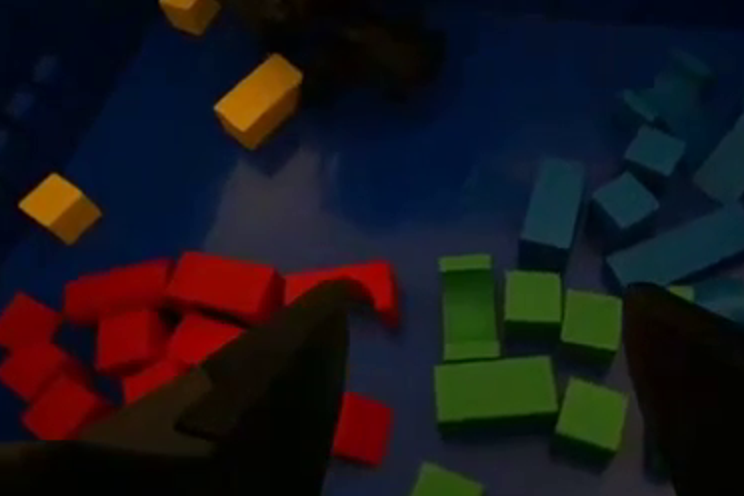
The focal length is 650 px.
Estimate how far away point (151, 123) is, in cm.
47.7
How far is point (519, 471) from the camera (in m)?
0.32
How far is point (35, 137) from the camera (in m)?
0.44
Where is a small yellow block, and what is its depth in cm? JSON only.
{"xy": [59, 205], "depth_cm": 41.0}
